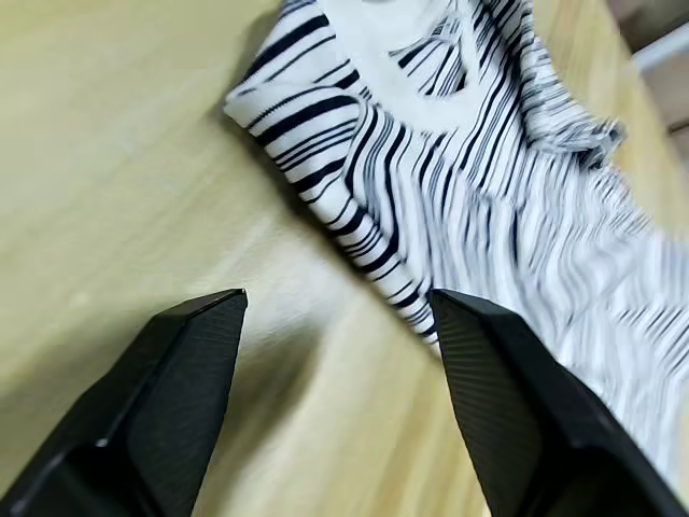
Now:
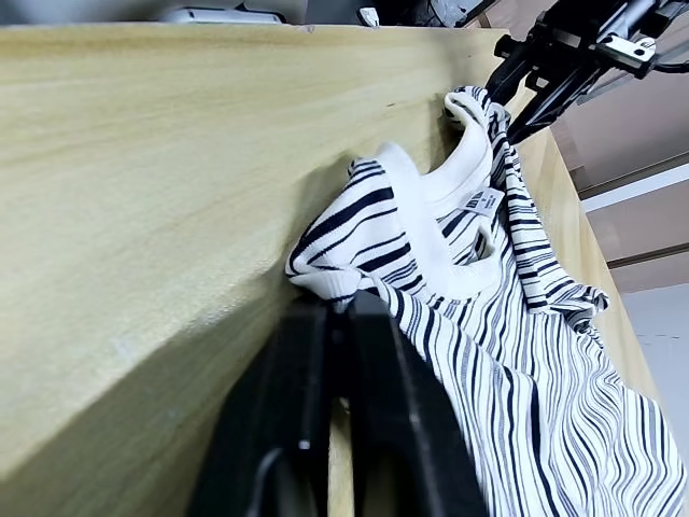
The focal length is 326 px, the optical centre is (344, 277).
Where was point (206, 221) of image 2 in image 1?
[165, 59]
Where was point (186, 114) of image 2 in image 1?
out of view
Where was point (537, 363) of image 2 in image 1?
[531, 201]
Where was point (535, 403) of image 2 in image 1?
[515, 225]
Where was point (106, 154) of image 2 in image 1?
[79, 13]
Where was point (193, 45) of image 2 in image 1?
out of view
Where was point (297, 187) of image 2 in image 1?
[244, 30]
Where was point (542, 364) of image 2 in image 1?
[537, 202]
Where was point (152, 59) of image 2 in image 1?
out of view
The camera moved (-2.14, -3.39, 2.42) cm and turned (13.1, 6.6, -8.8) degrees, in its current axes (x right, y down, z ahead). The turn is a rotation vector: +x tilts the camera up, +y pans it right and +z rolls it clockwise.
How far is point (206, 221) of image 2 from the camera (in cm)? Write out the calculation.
Match in image 1: (165, 59)
Lens distortion: small
Without the rotation = (165, 59) rotated by (-13.1, -6.6, 8.8) degrees = (168, 120)
Parallax in y = 120 − 221 = -101 px
Pixels from centre = 120 − 277 = -157 px
Depth = (focal length × move down − pixels from centre × move ahead) ÷ parallax = (326 × (-3.39) − (-157) × 2.42) ÷ (-101) = (-1105.14 − (-379.94)) ÷ (-101) = -725.2 ÷ (-101) = 7.2 cm
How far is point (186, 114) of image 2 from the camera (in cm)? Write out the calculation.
Match in image 1: out of view, so can't triangulate
Depth ≈ 7.7 cm
